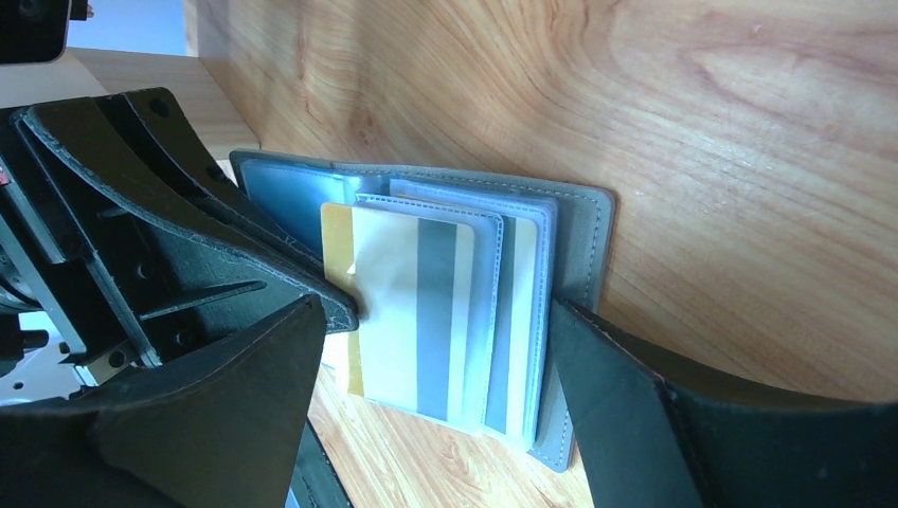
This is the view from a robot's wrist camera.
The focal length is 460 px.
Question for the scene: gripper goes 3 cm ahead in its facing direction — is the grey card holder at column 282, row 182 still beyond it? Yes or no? yes
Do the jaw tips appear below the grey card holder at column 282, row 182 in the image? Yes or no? Yes.
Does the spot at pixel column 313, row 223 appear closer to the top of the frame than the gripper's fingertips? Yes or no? Yes.
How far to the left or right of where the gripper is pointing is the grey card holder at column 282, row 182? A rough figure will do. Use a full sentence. Taken left-right from the claw, the grey card holder at column 282, row 182 is located 6 cm to the left.
